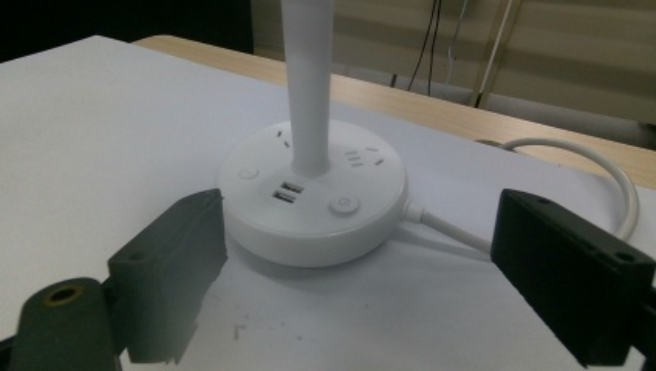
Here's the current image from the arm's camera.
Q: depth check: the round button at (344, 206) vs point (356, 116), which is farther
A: Probably point (356, 116).
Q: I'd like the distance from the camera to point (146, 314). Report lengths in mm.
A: Somewhere near 64 mm.
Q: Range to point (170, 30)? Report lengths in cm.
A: 95.9 cm from the camera.
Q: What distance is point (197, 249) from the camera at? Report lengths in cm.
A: 7.8 cm or so.
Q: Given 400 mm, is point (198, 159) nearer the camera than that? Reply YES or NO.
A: YES
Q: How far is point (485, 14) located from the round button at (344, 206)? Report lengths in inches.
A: The distance is about 50.5 in.
